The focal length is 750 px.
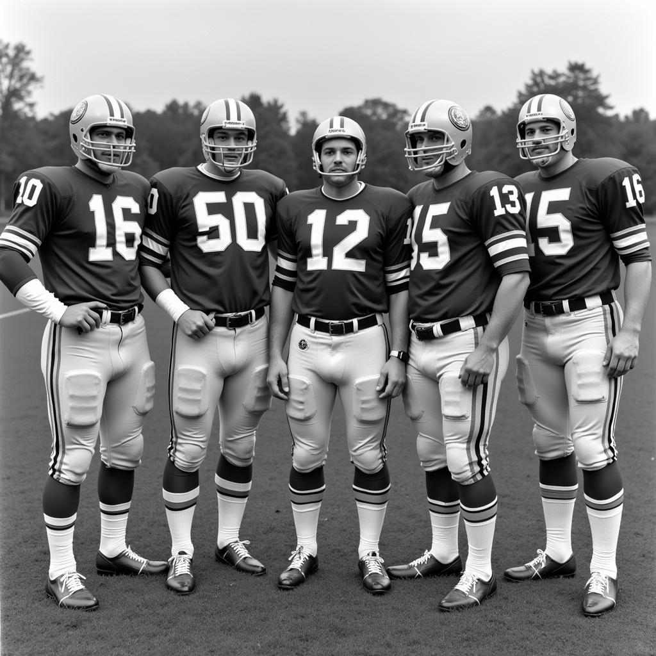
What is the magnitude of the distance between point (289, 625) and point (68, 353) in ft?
6.08

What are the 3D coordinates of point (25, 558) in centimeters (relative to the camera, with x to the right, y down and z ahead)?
(-185, 141, 459)

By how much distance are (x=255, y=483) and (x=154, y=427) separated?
1.81m

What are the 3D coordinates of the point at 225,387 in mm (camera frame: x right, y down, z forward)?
(-618, 362, 4551)

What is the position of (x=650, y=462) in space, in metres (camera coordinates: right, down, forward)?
(2.72, 1.13, 6.34)

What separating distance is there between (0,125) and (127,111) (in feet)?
234

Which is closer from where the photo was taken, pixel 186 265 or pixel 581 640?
pixel 581 640

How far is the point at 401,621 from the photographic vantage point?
3.88 metres

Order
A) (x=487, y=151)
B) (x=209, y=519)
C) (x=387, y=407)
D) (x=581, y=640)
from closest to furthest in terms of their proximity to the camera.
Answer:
(x=581, y=640) < (x=387, y=407) < (x=209, y=519) < (x=487, y=151)

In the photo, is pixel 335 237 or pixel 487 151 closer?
pixel 335 237

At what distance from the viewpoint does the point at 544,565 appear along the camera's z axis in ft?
14.5

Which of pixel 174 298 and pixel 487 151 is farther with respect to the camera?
pixel 487 151

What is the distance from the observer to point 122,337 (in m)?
4.23

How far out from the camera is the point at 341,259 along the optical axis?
4.25 metres

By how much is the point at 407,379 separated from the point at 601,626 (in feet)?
5.26

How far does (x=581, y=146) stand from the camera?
72000mm

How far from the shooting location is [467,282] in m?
4.08

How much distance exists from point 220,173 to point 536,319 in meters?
2.04

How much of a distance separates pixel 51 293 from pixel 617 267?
317 centimetres

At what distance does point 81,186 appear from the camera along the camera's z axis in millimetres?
4168

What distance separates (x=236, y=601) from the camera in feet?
13.5

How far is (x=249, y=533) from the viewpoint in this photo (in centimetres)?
506

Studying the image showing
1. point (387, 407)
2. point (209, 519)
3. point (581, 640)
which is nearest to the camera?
point (581, 640)
